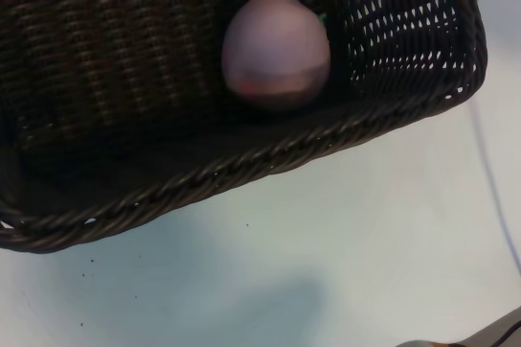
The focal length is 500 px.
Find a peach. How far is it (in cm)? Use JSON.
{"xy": [276, 54], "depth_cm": 30.1}
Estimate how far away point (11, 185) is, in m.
0.238
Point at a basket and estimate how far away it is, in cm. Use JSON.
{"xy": [171, 188], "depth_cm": 24.2}
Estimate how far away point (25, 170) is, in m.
0.286
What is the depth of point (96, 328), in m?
0.313
